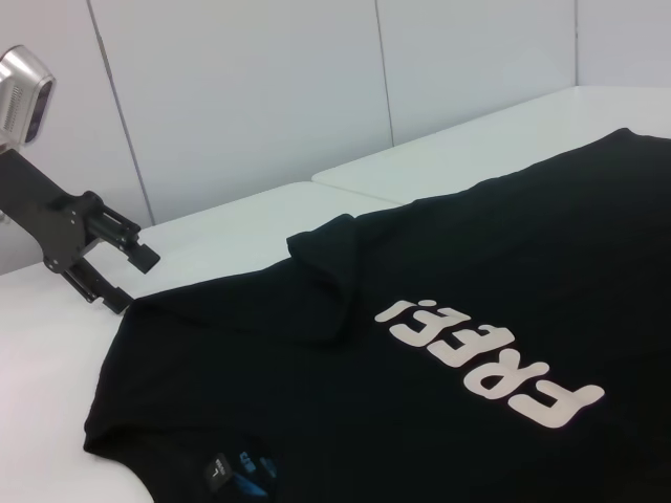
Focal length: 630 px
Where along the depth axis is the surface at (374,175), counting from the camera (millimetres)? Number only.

850

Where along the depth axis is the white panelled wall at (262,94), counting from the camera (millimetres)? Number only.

883

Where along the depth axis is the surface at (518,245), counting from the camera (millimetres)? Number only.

554

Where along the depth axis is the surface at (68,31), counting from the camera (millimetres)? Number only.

750

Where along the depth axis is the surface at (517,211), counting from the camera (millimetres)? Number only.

629

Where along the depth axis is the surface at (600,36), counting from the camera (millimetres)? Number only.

1074

